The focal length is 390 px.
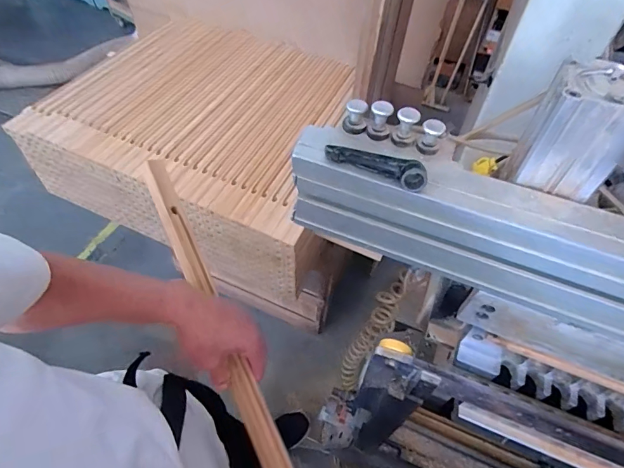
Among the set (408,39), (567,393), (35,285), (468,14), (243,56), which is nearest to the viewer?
(35,285)

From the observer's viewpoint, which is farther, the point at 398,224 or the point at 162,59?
the point at 162,59

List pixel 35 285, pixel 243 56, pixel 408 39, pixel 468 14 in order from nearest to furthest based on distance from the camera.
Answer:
1. pixel 35 285
2. pixel 408 39
3. pixel 243 56
4. pixel 468 14

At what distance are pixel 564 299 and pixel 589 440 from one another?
250 mm

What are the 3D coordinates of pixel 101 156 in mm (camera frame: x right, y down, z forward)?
(-472, -174, 871)

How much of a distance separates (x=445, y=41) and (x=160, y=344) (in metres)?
2.488

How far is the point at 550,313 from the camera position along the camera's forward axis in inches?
14.95

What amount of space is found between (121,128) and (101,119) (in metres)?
0.079

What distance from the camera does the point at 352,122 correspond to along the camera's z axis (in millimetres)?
376

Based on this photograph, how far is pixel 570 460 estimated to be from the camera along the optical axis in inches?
22.79

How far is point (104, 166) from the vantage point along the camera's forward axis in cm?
88.0

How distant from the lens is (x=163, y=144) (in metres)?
0.902

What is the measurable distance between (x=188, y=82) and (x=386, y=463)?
112.9 centimetres

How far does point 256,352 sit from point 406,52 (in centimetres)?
90.2

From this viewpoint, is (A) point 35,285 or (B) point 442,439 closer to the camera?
(A) point 35,285

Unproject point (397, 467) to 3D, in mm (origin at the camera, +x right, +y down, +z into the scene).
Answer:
(211, 576, 957)

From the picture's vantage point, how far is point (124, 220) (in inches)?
42.16

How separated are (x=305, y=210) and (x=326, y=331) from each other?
49.91 inches

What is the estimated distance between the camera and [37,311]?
0.385 m

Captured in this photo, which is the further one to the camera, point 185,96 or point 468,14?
point 468,14

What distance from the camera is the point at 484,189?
0.338 meters

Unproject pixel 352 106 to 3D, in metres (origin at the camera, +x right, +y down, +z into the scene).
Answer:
(0.039, -0.120, 0.367)

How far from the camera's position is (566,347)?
15.96 inches
